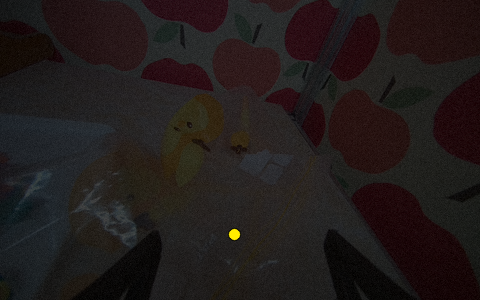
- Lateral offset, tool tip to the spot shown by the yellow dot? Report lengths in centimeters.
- Taken left-right from the claw, the spot shown by the yellow dot is located 0.9 centimeters to the left.
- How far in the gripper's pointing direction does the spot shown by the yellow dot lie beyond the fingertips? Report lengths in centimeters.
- Moving straight along its axis, the tool tip reaches the level of the spot shown by the yellow dot after 6.3 centimeters.
